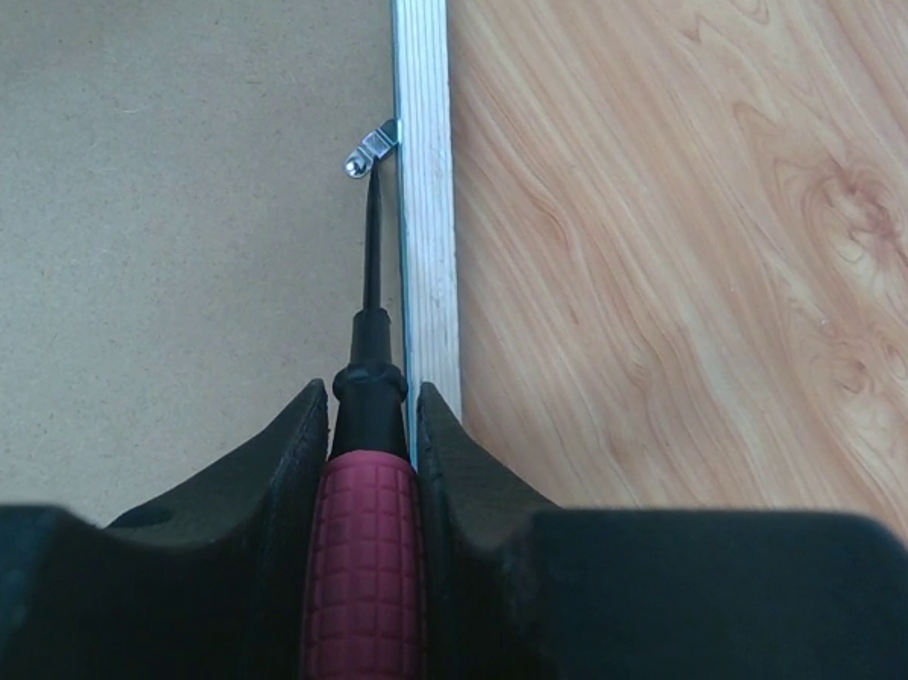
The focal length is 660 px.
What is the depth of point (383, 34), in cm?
20.7
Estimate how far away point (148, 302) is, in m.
0.195
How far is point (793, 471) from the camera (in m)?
0.225
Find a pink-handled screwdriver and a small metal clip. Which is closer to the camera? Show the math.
Pink-handled screwdriver: pixel (363, 623), depth ≈ 9.5 cm
Small metal clip: pixel (375, 147), depth ≈ 20.4 cm
Comparison: 9.5 < 20.4
Answer: pink-handled screwdriver
